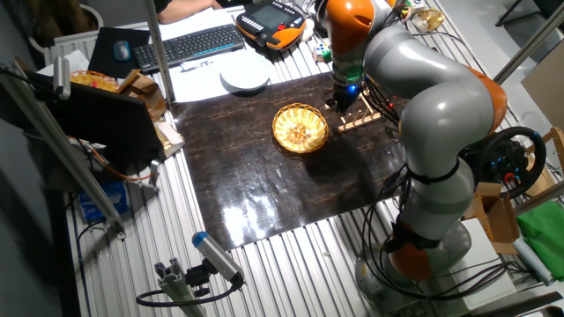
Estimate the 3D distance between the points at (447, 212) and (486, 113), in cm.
23.9
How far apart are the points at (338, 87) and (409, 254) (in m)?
0.532
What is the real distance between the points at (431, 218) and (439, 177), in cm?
12.6
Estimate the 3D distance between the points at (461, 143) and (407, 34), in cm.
28.4
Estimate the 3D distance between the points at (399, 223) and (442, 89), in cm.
34.8
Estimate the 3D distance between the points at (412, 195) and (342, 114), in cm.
48.8
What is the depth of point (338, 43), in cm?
104.6
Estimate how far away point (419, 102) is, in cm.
76.8
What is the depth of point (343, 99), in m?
1.258
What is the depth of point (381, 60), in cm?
87.8
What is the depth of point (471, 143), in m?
0.781
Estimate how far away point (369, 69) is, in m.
0.918
